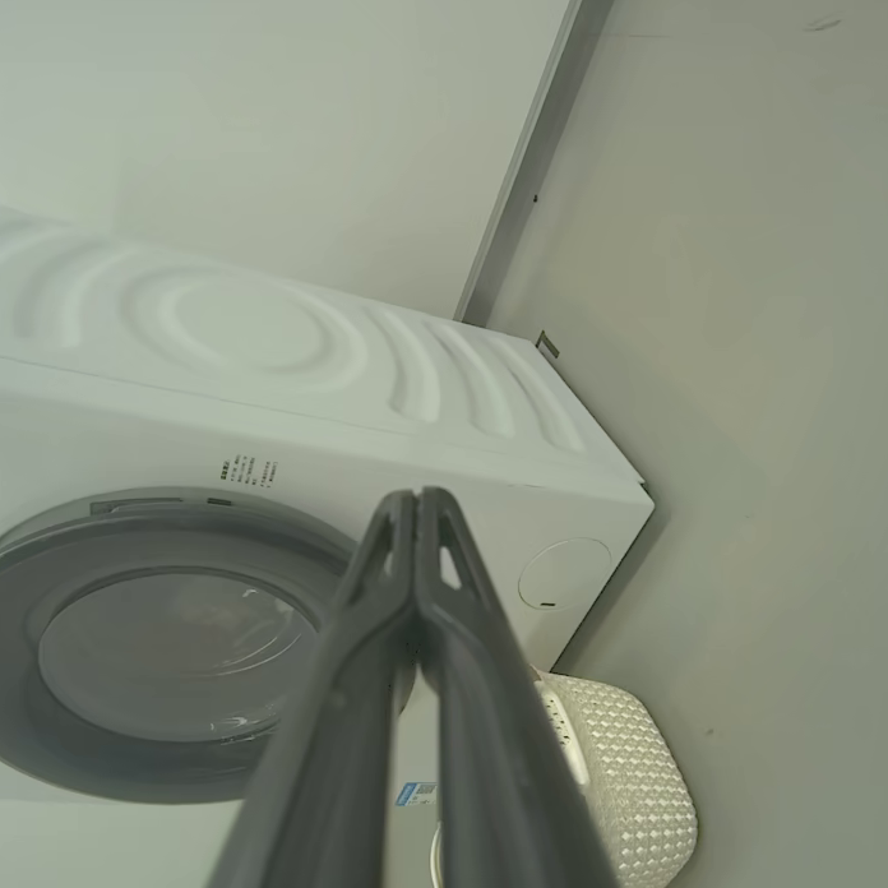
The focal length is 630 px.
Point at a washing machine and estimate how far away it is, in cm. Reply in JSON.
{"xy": [98, 426], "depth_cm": 50.6}
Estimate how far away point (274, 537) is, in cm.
54.6
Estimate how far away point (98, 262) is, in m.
0.679
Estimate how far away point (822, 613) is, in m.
0.499
